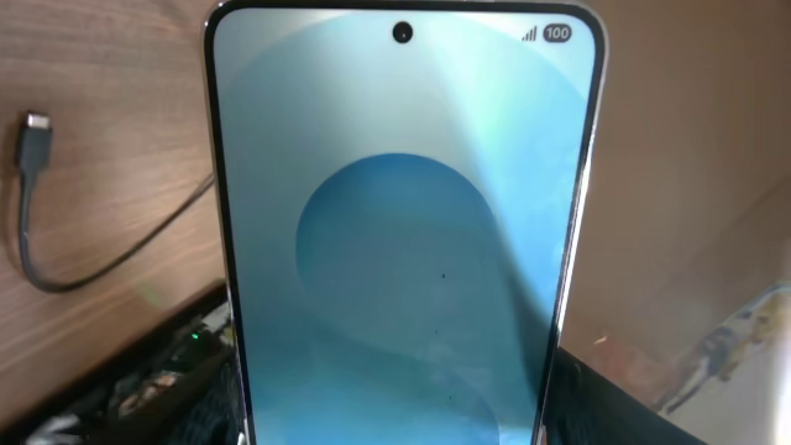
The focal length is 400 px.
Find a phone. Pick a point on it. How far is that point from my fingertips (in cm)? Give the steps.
Where the fingertips would meet: pixel (392, 365), depth ~ 9.5 cm
Phone: pixel (402, 110), depth ~ 7.5 cm
Ahead = object depth - fingertip depth = 7.5 - 9.5 = -2.0 cm
Right of the fingertips ~ 0.2 cm
Down from the fingertips ~ -5.5 cm
Distance = sqrt(ahead**2 + right**2 + down**2) = sqrt((-2.0)**2 + 0.2**2 + (-5.5)**2) = 5.9 cm
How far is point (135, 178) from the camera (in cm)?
27.7
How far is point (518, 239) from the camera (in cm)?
8.2
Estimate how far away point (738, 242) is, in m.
0.74
